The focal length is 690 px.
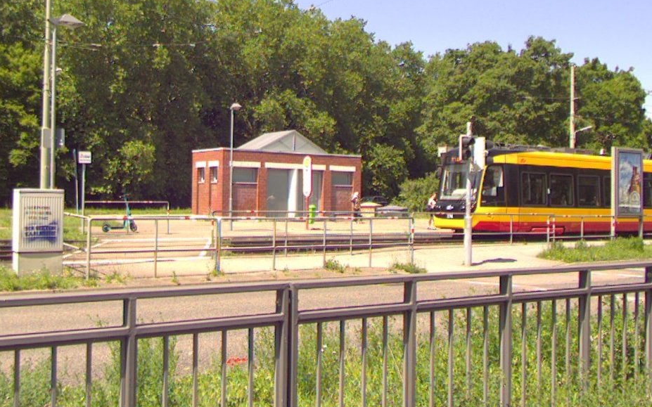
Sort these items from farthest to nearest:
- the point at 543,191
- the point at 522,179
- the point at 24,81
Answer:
1. the point at 24,81
2. the point at 522,179
3. the point at 543,191

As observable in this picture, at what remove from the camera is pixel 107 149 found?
51.9 metres

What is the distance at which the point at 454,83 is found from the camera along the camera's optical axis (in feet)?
228

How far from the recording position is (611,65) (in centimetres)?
8277

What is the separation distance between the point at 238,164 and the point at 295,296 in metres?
22.9

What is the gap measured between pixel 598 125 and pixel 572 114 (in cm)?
847

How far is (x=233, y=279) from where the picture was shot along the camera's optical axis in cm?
1219

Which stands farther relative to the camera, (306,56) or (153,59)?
(306,56)

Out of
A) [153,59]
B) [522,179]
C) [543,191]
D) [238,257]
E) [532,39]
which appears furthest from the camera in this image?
[532,39]

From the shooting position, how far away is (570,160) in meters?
29.9

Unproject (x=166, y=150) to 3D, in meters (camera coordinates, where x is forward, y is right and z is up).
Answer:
(60.77, -14.33, 4.56)

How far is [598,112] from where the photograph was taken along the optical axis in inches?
2809

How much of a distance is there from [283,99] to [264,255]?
52841 millimetres

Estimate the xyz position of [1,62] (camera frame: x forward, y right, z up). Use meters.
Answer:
(48.47, -24.16, 10.15)

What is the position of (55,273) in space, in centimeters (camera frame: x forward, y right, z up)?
(1050, -427, -107)

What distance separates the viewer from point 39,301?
9.54 meters

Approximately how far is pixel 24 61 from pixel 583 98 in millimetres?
51881

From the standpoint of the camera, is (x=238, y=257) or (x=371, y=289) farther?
(x=238, y=257)

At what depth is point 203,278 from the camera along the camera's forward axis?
11.9m

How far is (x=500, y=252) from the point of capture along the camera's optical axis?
18771mm

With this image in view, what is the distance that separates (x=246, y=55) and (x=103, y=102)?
18349 mm

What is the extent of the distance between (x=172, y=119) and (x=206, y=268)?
1826 inches

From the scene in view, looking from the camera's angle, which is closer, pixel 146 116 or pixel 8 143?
pixel 8 143
